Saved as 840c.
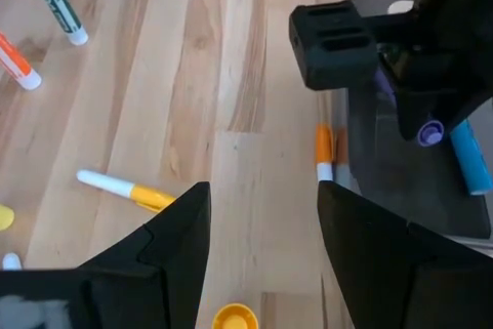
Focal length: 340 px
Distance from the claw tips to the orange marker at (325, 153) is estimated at 17.9 cm.
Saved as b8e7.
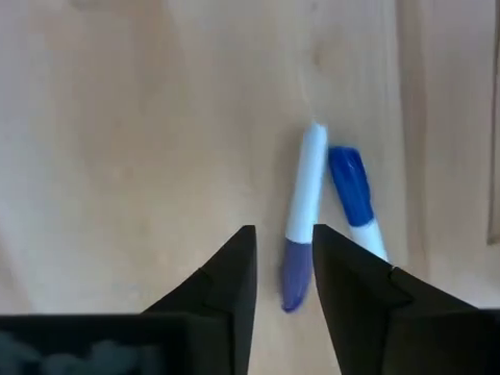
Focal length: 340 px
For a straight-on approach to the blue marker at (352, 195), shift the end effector 2.9 cm to the right and 0.1 cm up.
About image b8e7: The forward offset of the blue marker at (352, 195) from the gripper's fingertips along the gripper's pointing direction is 3.9 cm.
